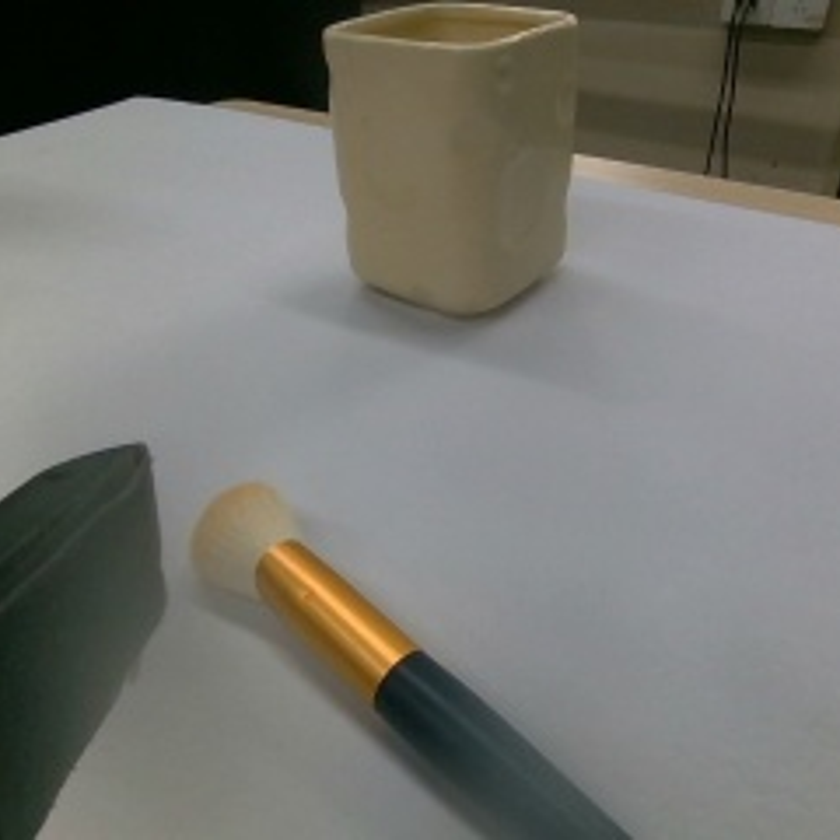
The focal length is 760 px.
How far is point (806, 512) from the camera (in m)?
0.224
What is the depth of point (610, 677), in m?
0.182
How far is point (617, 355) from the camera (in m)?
0.297
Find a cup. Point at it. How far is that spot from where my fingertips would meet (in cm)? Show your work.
Where the fingertips would meet: at (517, 462), depth ≈ 11.2 cm
Cup: at (453, 148), depth ≈ 27.4 cm
Ahead = object depth − fingertip depth = 27.4 − 11.2 = 16.2 cm
Right of the fingertips ≈ -1.0 cm
Down from the fingertips ≈ -10.4 cm
Distance = √(ahead² + right² + down²) = √(16.2² + (-1.0)² + (-10.4)²) = 19.3 cm
